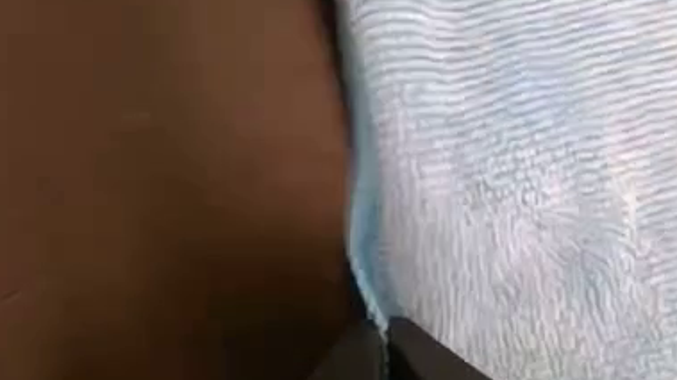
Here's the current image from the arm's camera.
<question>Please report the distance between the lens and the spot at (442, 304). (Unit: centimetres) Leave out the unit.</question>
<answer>11.4</answer>
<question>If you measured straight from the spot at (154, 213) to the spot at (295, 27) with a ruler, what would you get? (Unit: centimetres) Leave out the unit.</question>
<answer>4.7</answer>
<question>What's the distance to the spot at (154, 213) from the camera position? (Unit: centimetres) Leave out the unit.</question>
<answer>11.4</answer>
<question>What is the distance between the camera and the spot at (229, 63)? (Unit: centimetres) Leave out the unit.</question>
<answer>11.9</answer>
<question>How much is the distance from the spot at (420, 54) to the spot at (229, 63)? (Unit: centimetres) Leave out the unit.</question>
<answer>3.8</answer>
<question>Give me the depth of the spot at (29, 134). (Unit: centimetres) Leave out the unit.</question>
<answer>11.5</answer>
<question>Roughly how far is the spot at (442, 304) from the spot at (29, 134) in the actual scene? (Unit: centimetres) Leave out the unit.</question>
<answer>8.9</answer>
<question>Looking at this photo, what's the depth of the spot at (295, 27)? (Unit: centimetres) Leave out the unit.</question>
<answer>12.0</answer>
